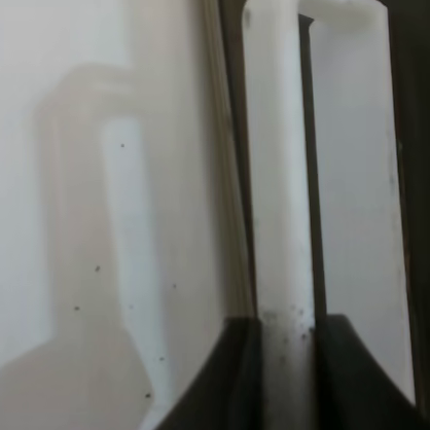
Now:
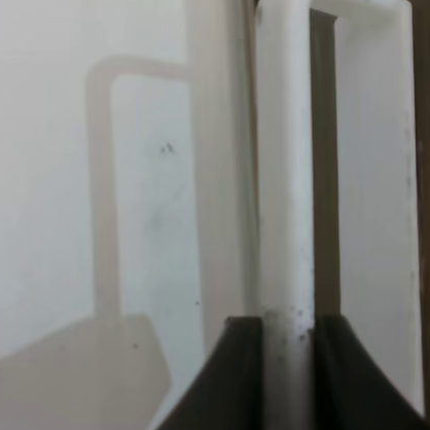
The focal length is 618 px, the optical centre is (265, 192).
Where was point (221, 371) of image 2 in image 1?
on the gripper
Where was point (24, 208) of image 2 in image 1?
out of view
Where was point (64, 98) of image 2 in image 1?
out of view
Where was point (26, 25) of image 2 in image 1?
out of view
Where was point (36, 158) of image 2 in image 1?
out of view
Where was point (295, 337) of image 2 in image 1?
moved
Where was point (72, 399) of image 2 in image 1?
out of view
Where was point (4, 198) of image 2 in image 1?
out of view
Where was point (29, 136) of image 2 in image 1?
out of view
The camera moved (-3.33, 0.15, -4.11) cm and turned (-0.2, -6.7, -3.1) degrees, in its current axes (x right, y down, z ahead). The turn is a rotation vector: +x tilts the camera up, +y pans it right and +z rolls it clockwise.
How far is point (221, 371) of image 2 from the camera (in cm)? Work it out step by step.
Match in image 1: it moves with the camera, so can't triangulate
Depth by eye ~ 9.4 cm
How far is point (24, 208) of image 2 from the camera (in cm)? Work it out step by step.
Match in image 1: out of view, so can't triangulate
Depth by eye ~ 13.8 cm
